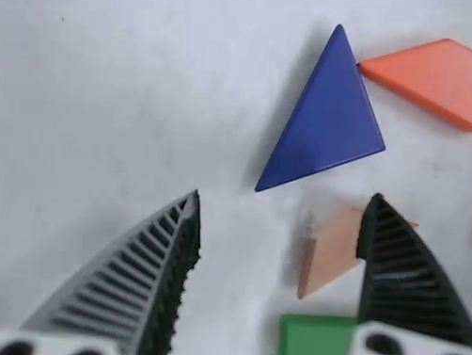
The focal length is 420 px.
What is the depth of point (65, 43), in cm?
14.8
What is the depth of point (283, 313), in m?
0.141
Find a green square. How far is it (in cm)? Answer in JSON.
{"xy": [313, 335], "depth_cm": 13.7}
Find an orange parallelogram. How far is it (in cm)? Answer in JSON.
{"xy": [449, 83], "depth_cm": 14.4}
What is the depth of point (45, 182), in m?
0.144
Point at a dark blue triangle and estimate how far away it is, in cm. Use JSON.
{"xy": [327, 120], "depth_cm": 13.9}
